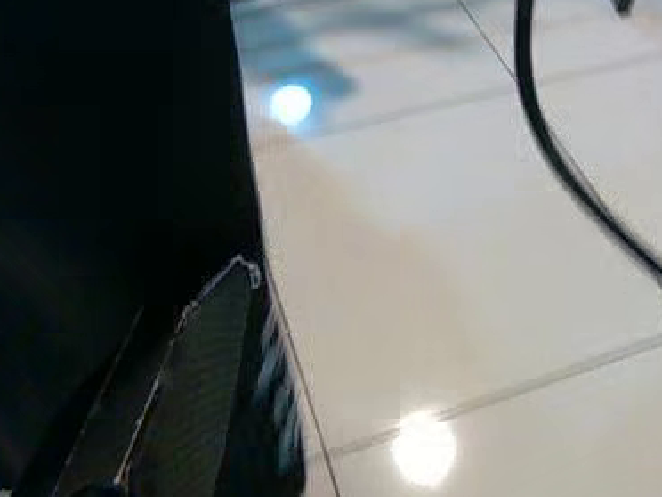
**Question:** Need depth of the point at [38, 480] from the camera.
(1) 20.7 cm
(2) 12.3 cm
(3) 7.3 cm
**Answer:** 3

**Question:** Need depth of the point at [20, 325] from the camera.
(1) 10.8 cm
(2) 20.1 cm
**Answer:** 1

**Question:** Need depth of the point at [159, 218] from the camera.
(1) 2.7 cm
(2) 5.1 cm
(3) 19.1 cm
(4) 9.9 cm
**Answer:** 4

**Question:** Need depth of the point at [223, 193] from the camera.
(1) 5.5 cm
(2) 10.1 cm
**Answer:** 2

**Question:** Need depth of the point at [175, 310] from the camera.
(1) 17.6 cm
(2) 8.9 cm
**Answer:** 2

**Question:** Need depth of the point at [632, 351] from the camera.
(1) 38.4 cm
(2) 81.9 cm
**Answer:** 2

